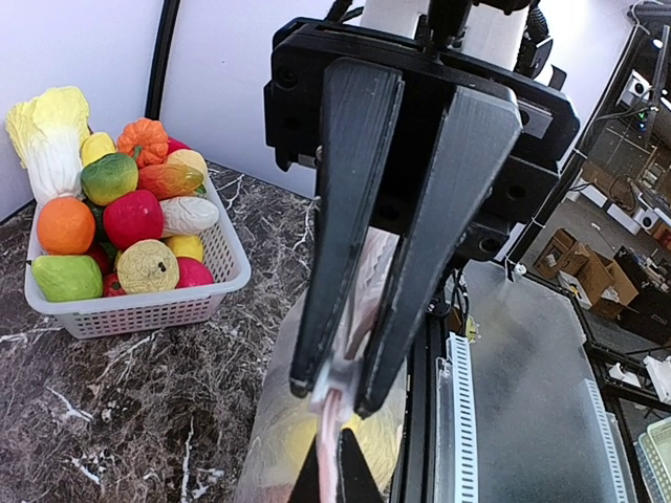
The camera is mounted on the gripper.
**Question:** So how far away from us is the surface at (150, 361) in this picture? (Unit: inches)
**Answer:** About 15.3 in from the camera.

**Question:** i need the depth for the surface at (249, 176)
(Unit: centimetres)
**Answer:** 81.1 cm or so.

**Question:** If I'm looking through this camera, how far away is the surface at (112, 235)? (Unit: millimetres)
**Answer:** Roughly 366 mm.

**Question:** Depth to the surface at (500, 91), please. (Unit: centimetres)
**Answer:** It's about 8.2 cm away.

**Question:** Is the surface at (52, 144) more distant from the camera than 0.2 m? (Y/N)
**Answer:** Y

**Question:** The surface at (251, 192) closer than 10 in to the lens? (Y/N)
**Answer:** N

